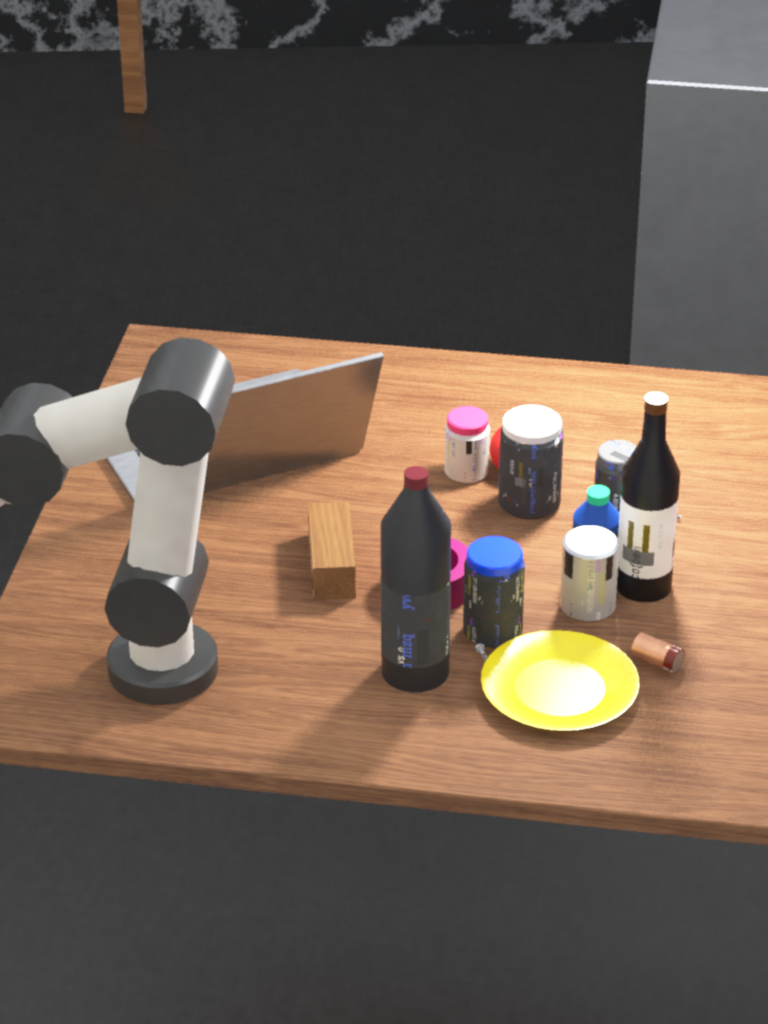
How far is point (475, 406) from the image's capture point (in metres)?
3.831

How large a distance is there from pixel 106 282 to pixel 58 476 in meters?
2.673

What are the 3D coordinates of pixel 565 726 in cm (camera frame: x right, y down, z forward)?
(22.7, 26.8, 320.3)

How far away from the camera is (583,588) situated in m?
3.366

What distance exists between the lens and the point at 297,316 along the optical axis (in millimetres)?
5653

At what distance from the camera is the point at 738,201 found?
15.212 ft

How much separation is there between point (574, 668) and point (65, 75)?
374.5 centimetres

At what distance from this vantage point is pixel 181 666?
10.736 feet

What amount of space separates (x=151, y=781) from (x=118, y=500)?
897 mm

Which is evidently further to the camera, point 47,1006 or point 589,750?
point 47,1006

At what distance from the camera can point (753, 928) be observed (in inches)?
161.38

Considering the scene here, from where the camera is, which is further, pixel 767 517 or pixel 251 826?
pixel 251 826

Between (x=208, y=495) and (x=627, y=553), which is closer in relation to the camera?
(x=627, y=553)

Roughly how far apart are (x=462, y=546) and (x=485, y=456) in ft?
0.753

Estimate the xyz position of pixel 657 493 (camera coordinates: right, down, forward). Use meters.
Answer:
(0.355, -0.024, 3.333)

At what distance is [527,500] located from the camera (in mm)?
3568

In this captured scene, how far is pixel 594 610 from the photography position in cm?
338.6
